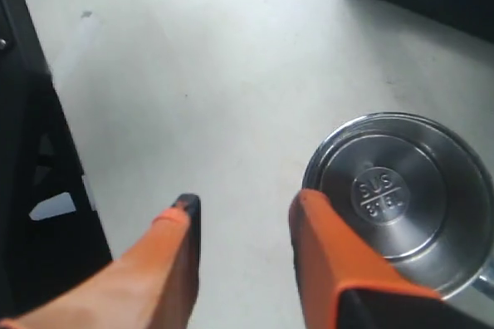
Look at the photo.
Which way is the mug located at (401, 179), left or right of the gripper jaws? Return JSON. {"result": "right"}
The mug located at (401, 179) — how far ahead of the fingertips along the approach axis? Give it in m. Return JSON. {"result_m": 0.118}
